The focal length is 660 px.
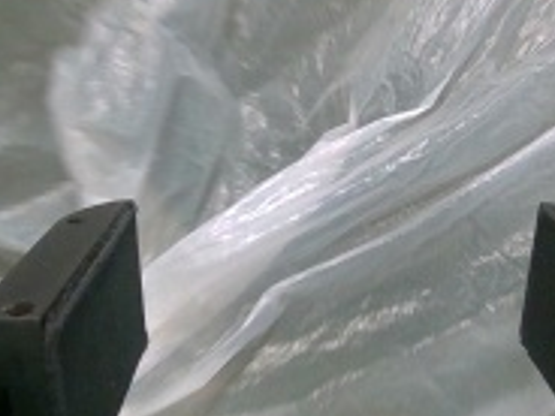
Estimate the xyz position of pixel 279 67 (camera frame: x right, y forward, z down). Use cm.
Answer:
(0.1, 34.5, -7.1)

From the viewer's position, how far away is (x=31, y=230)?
29.5cm

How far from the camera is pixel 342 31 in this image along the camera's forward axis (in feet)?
1.15

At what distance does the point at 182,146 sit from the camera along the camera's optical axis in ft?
1.05

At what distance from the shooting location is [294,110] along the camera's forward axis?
1.092 ft

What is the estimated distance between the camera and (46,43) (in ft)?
1.14

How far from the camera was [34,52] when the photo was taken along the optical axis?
0.34 meters

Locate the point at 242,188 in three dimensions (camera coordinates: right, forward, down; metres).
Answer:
(-0.016, 0.312, -0.009)

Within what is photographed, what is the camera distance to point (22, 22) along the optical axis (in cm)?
34.9

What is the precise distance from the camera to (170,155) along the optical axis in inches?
12.44

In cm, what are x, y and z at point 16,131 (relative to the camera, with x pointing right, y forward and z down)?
(-12.4, 32.0, -3.6)

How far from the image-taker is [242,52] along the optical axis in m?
0.35
